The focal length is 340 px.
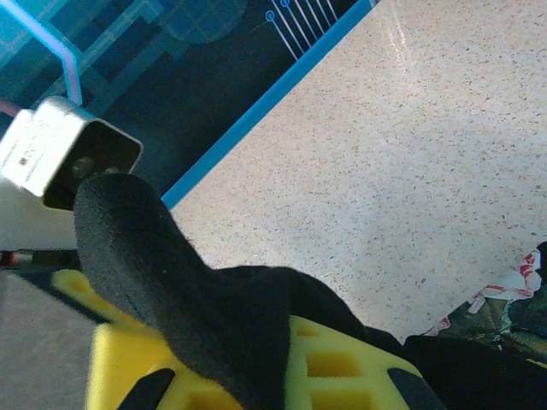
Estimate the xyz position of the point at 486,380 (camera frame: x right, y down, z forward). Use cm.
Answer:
(11.6, 9.4, 18.0)

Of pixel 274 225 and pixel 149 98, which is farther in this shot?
pixel 149 98

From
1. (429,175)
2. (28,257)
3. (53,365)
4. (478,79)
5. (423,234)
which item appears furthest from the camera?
(478,79)

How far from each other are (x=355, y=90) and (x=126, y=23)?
0.351m

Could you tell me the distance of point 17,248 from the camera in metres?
0.141

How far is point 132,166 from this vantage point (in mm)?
173

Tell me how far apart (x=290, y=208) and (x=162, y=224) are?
36.3 cm

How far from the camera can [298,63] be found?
0.631 m

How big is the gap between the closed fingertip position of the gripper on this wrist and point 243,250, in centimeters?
34.1

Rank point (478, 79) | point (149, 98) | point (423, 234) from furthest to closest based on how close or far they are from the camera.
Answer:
point (149, 98) → point (478, 79) → point (423, 234)

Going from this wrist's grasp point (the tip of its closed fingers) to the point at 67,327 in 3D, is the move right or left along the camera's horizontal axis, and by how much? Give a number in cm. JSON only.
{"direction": "left", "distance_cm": 5.6}

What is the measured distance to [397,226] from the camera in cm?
33.2

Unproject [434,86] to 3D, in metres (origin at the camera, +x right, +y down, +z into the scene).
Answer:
(0.195, -0.149, 0.405)

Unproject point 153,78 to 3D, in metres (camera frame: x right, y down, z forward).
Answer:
(-0.197, -0.212, 0.541)

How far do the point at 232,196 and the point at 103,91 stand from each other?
26.2cm

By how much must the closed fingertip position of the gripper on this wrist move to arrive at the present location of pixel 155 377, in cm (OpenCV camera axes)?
(-2.3, -0.3, -3.2)

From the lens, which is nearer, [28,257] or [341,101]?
[28,257]

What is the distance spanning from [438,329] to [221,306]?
0.200 metres

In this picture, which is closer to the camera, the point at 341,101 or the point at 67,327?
the point at 67,327

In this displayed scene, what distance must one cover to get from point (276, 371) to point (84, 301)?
0.060 metres

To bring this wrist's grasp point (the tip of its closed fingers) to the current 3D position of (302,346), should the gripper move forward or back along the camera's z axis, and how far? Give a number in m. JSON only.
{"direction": "back", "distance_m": 0.021}

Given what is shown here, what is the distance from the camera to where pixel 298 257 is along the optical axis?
377mm

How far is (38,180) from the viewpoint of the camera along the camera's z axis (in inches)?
5.35

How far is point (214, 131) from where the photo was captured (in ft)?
2.085

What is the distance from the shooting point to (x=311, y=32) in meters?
0.631

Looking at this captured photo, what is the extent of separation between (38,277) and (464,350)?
0.217m

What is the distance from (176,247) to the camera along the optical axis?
0.063 metres
